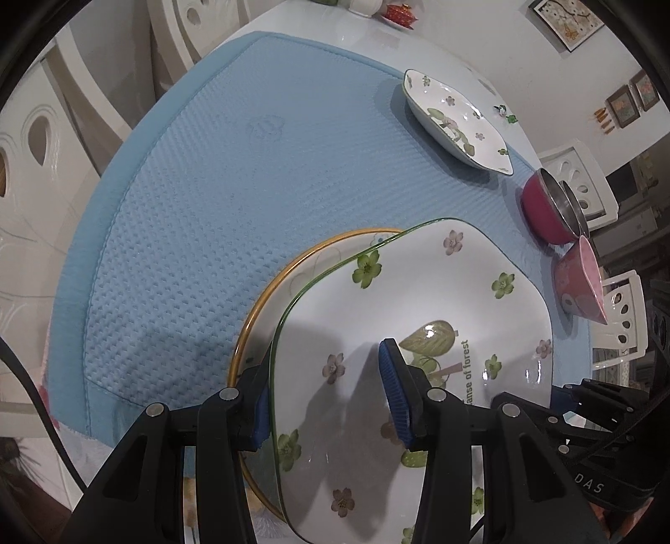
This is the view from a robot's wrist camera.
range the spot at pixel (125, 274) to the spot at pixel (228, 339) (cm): 8
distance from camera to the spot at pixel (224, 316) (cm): 13
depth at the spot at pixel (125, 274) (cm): 12
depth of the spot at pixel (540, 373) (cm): 12
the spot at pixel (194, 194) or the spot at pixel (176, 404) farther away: spot at pixel (194, 194)
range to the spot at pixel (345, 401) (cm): 11
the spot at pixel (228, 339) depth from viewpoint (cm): 13
